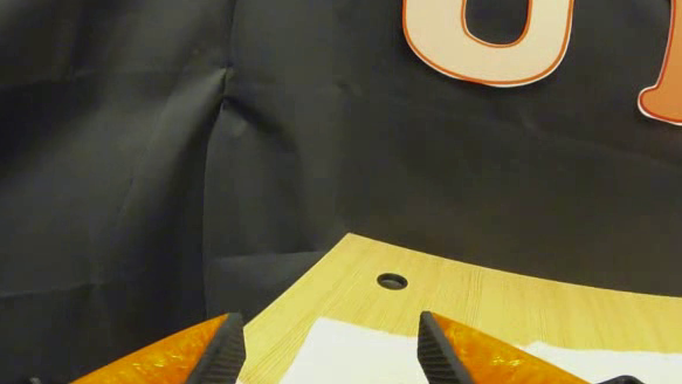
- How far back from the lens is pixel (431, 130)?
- 68.1 cm
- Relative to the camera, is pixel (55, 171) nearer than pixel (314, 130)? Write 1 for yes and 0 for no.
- 1
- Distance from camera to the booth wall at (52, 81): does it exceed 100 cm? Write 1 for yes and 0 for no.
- 0
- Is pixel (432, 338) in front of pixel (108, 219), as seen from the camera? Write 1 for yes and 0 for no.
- 1
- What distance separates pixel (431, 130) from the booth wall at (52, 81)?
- 67.0 cm
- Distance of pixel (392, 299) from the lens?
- 64.3 cm
